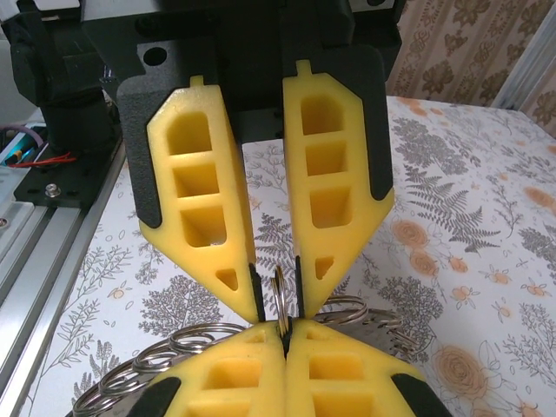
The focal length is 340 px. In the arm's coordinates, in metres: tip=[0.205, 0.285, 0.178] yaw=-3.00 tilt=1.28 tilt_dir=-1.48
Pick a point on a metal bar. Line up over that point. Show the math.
Metal bar: pixel (26, 369)
Going straight down, the gripper lands at: (284, 337)
Error right in the picture ~ -0.144 m
Error up in the picture ~ 0.050 m, ignoring height (the point only appears below the landing spot because of the viewpoint)
Picture right, in the arm's axes = (cos(yaw), sin(yaw)) = (cos(-3.00), sin(-3.00)) = (-0.990, -0.141)
Picture up, in the arm's axes = (-sin(yaw), cos(yaw)) = (0.141, -0.990)
Move = error right * picture right + error up * picture up = -0.144 * (-0.990, -0.141) + 0.050 * (0.141, -0.990) = (0.150, -0.029) m
New position = tip + move = (0.205, 0.285) + (0.150, -0.029) = (0.355, 0.256) m
Distance to move = sqrt(0.150**2 + (-0.029)**2) = 0.153 m
Lined up before the move (within 0.02 m)? 0.153 >= 0.02, so no
